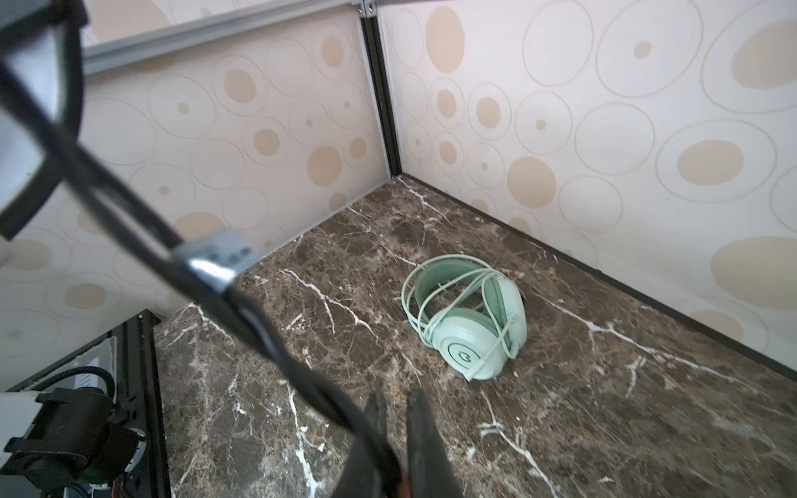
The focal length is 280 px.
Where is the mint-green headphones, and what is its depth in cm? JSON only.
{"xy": [466, 333], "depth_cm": 36.9}
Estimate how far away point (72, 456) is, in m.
0.330
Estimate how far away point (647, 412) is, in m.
0.359
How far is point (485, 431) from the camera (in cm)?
37.4
